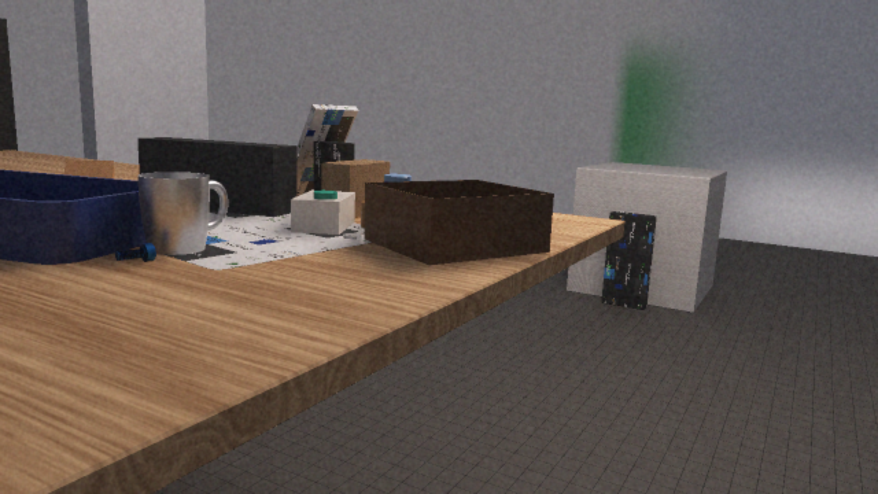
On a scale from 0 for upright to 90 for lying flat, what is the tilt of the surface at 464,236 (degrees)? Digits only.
0
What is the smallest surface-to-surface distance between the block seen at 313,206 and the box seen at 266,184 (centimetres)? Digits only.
5.7
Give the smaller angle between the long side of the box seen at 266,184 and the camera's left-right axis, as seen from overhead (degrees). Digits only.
21
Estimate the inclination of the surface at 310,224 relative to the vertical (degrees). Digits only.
0
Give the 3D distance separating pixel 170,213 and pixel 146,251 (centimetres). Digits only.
5.0
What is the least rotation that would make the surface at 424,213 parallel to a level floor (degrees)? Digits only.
90
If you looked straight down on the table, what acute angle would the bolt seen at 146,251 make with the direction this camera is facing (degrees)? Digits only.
43
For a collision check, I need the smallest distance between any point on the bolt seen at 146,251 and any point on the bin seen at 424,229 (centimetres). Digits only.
25.3
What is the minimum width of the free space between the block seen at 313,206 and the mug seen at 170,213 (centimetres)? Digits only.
8.8
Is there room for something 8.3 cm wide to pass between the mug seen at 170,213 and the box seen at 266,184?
yes
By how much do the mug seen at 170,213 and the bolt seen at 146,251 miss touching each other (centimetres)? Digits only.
2.0
